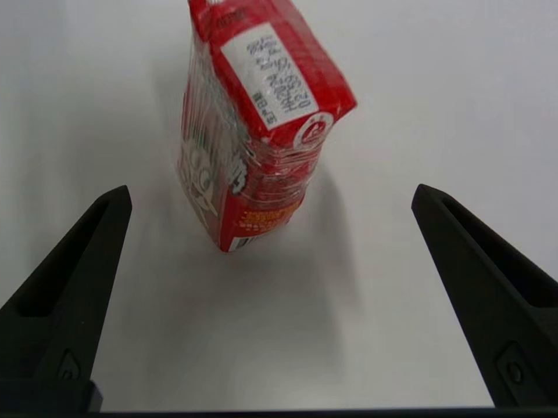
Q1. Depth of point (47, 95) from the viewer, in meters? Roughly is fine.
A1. ~0.17 m

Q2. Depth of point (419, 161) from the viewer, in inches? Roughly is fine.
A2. ~8 in

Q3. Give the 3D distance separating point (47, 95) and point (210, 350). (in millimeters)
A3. ~141 mm

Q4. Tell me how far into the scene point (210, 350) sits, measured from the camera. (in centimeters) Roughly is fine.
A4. ~14 cm

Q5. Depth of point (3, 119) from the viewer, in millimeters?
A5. ~160 mm

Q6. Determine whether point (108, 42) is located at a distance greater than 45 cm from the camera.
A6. no

